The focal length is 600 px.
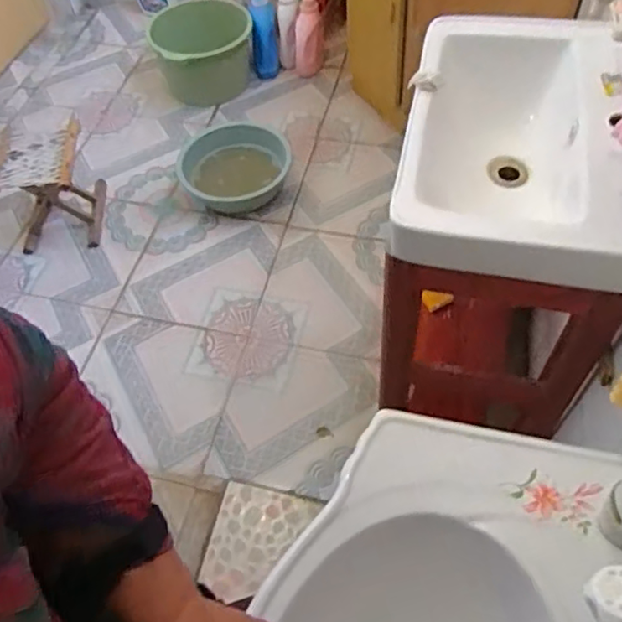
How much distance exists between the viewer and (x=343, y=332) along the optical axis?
1556 mm

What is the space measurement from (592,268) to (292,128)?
1.433 meters

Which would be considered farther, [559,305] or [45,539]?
[559,305]

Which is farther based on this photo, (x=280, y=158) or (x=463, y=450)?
(x=280, y=158)

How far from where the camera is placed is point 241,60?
2051 mm

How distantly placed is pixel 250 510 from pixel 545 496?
836 millimetres

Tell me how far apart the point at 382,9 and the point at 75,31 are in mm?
1364

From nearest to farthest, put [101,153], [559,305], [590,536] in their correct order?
1. [590,536]
2. [559,305]
3. [101,153]

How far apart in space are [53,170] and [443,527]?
1.410m

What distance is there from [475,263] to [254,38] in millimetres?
1574

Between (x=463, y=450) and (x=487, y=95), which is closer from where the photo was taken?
(x=463, y=450)

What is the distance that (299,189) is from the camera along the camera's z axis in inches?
72.46

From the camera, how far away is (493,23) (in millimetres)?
980

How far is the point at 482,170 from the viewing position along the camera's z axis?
0.962m

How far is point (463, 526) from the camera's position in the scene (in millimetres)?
645

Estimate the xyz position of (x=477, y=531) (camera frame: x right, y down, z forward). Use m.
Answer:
(0.171, 0.226, 0.642)

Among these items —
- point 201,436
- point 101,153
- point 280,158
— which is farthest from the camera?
point 101,153

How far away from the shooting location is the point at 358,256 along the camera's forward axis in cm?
170.1

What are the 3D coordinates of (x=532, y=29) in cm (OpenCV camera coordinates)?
(36.4, -46.2, 96.0)

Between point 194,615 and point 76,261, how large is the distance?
1.475m

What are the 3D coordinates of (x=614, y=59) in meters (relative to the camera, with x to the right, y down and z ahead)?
(0.460, -0.382, 0.890)

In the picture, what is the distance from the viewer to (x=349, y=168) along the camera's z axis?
6.183 ft

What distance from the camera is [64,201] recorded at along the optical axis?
1818 millimetres
